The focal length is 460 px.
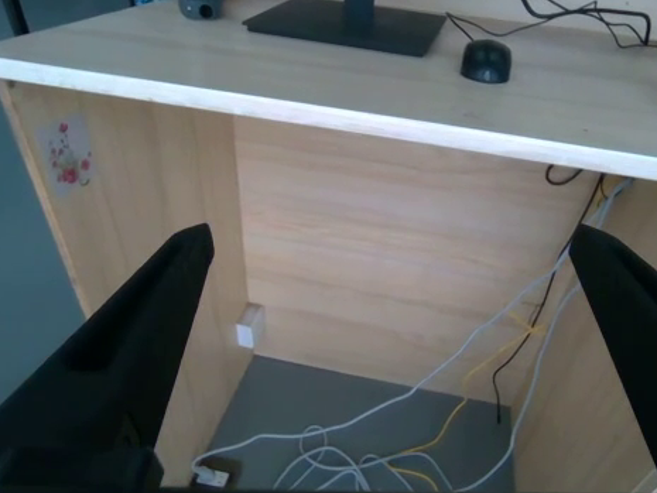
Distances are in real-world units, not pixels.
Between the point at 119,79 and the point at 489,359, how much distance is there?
0.988 m

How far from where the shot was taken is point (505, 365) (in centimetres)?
109.0

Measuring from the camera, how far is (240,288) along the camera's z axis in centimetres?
111.9

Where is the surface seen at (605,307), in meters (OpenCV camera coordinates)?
(0.068, 0.015, 0.109)

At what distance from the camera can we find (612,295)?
4.17 inches

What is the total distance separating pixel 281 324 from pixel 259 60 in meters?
0.844

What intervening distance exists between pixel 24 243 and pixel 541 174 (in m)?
1.622

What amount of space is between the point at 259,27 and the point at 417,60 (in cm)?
19.0

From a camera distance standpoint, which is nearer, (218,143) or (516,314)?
(218,143)

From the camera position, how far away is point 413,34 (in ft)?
1.813

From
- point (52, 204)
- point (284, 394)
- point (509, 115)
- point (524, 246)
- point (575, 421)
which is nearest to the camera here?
point (509, 115)

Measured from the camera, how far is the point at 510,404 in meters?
1.151

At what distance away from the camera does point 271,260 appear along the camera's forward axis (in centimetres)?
108.0

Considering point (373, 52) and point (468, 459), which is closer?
point (373, 52)

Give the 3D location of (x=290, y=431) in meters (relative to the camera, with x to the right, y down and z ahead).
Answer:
(-0.097, 0.460, 1.142)

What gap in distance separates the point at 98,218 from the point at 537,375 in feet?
3.029

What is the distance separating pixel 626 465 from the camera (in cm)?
62.1

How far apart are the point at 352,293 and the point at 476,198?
374 millimetres

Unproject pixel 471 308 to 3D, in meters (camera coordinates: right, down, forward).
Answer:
(0.324, 0.144, 1.041)

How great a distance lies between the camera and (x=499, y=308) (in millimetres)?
1021

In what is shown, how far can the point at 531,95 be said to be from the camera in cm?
43.1

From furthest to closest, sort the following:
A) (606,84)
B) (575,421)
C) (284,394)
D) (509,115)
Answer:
(284,394)
(575,421)
(606,84)
(509,115)

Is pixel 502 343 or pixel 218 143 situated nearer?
pixel 218 143
